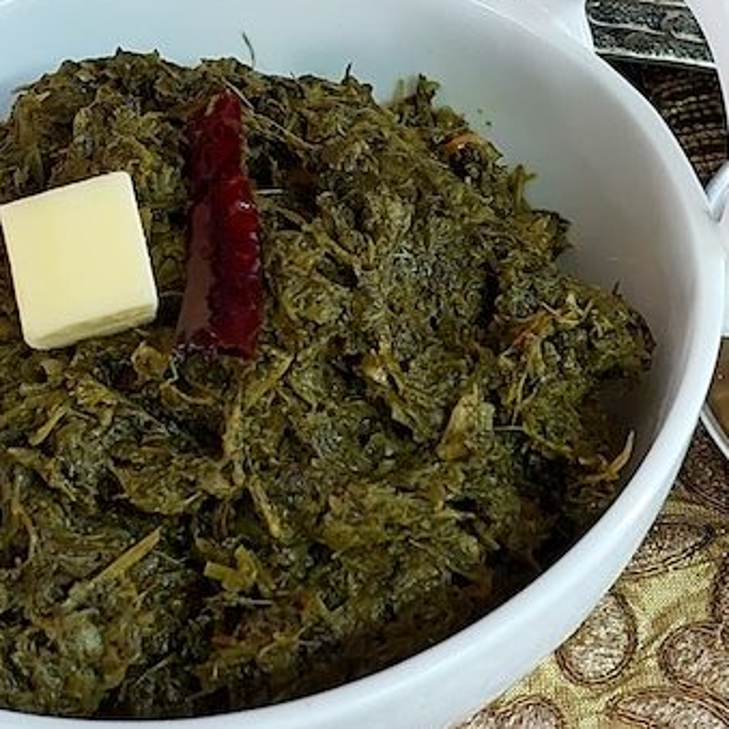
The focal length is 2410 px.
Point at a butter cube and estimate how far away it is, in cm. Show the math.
Location: (78, 261)
Opposite edges: (78, 340), (80, 181)
Size in the image = sqrt((80 - 78)**2 + (340 - 181)**2) = 159 px
Real size ~ 2.6 cm
Depth = focal length * real size / size in the image = 2410 * 2.6 / 159 = 39.4 cm
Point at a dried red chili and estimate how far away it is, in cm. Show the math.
Location: (220, 237)
Opposite edges: (218, 95), (224, 351)
Size in the image = sqrt((224 - 218)**2 + (351 - 95)**2) = 256 px
Real size ~ 4.3 cm
Depth = focal length * real size / size in the image = 2410 * 4.3 / 256 = 40.5 cm
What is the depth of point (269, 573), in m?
0.395
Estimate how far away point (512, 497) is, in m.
0.413
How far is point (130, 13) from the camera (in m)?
0.473
